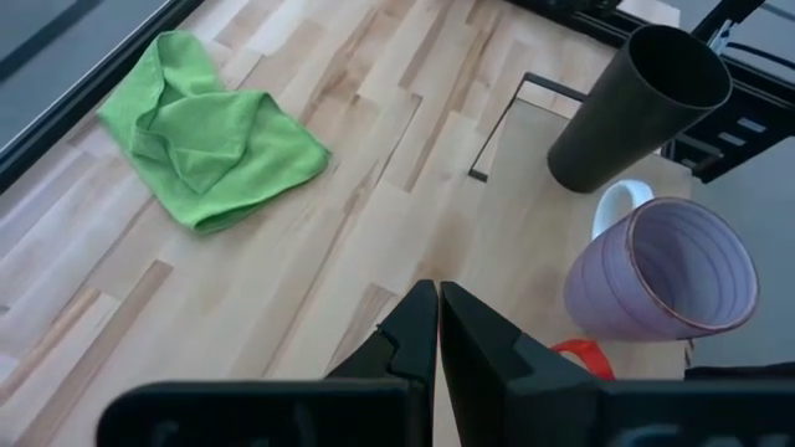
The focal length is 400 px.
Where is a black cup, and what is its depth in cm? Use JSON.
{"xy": [641, 81], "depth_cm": 25.5}
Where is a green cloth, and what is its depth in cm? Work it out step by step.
Location: (216, 149)
Endpoints: (154, 193), (250, 91)
Size in the image = √((250 - 154)² + (193 - 91)²) = 140 px
Actual size ≈ 16.5 cm
Depth = focal length · actual size / size in the image = 400 · 16.5 / 140 = 47.1 cm
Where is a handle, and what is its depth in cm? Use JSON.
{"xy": [634, 188], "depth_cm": 28.3}
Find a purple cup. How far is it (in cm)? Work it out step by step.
Location: (634, 287)
Endpoints: (660, 199), (660, 340)
Size in the image = 340 - 199 = 141 px
Actual size ≈ 8.9 cm
Depth = focal length · actual size / size in the image = 400 · 8.9 / 141 = 25.2 cm
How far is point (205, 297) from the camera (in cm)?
42.8
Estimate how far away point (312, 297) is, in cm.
44.6
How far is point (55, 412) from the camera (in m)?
0.368
